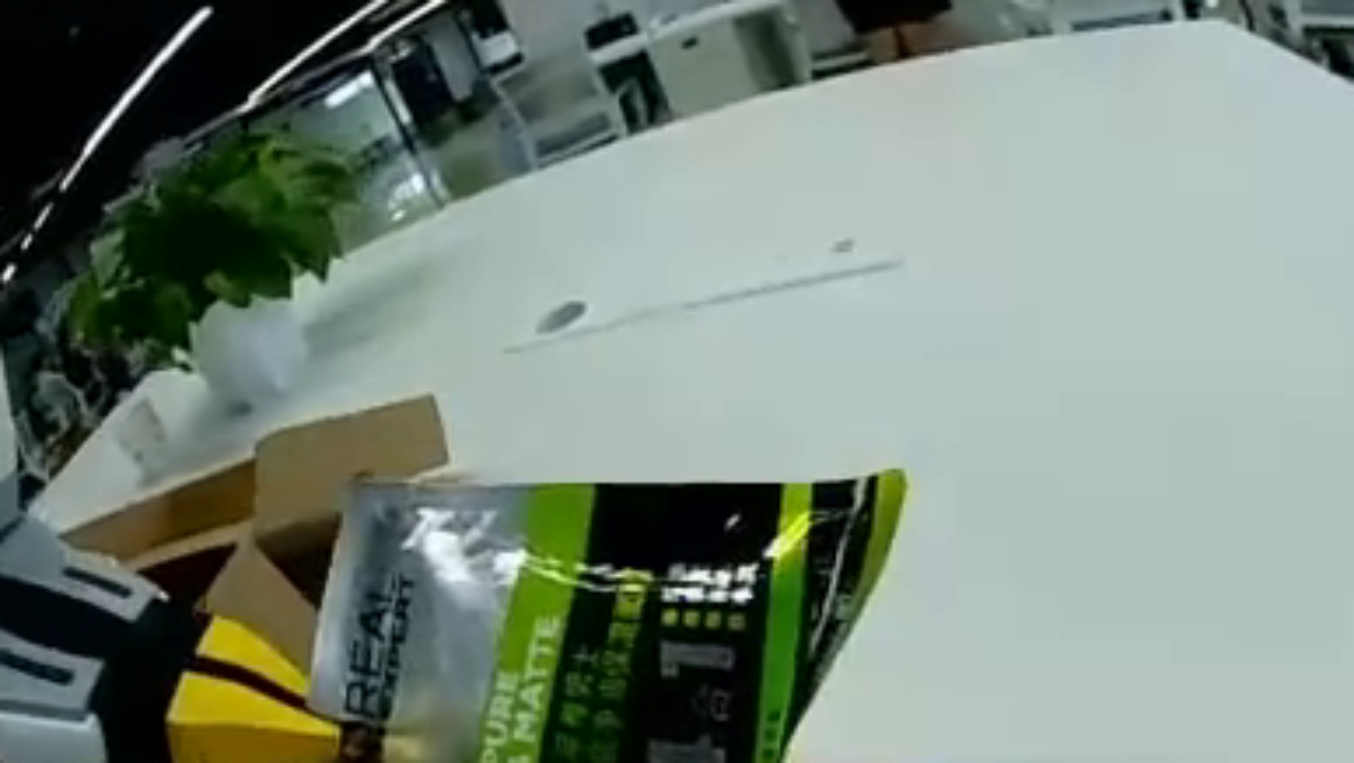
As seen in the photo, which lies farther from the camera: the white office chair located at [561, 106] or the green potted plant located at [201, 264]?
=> the white office chair
